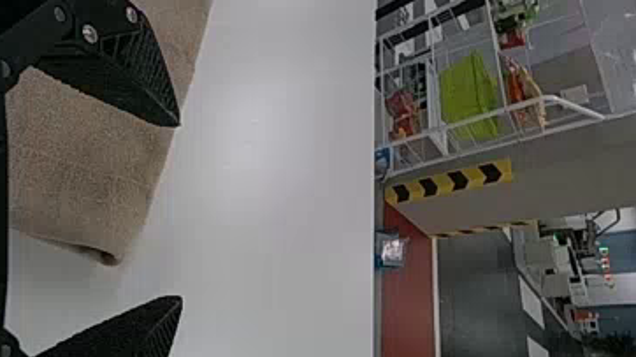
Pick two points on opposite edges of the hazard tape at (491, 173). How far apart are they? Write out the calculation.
True size: about 79.3 cm
Edges: (385, 196), (511, 169)
Size in the image = sqrt((511 - 385)^2 + (196 - 169)^2) = 129 px
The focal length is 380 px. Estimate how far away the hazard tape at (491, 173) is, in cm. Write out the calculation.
Distance = focal length * true size / size in the image = 380 * 79.3 / 129 = 233.6 cm
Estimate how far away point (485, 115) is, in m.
1.533
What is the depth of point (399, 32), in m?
2.177
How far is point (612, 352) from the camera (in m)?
9.758
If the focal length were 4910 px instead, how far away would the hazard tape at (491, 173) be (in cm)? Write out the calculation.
Distance = focal length * true size / size in the image = 4910 * 79.3 / 129 = 3018.3 cm
